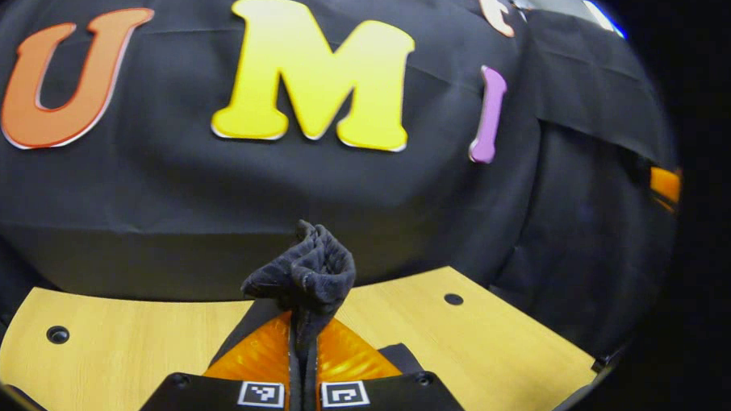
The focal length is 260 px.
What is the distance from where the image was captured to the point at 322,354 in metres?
0.088

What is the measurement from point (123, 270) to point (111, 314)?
141mm

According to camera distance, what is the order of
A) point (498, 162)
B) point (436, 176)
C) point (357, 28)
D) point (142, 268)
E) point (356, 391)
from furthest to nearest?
point (498, 162), point (436, 176), point (357, 28), point (142, 268), point (356, 391)

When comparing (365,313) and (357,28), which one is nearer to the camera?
(357,28)

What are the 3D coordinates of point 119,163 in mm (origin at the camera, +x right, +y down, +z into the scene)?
(-348, -73, 240)

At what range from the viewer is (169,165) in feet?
0.954

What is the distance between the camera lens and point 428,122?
1.774 feet

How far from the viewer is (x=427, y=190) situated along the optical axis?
59.7 cm

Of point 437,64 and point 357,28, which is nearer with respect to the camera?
point 357,28

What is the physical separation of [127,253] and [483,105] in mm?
905

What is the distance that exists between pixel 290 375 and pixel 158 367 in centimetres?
39.7

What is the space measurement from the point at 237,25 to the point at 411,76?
1.176ft

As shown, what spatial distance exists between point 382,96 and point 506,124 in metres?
0.493

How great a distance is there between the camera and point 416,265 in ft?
2.255

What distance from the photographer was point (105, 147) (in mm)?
219

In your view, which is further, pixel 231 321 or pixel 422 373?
pixel 231 321

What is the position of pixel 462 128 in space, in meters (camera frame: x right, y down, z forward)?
(0.257, -0.217, 0.603)

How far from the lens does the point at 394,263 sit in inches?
25.17

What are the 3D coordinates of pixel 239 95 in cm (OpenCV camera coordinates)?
(-17.9, -19.1, 31.9)

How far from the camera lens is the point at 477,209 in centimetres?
74.3

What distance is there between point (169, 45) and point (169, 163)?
21.9 centimetres

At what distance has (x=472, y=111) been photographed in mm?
609

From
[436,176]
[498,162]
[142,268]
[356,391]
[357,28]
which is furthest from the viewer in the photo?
[498,162]
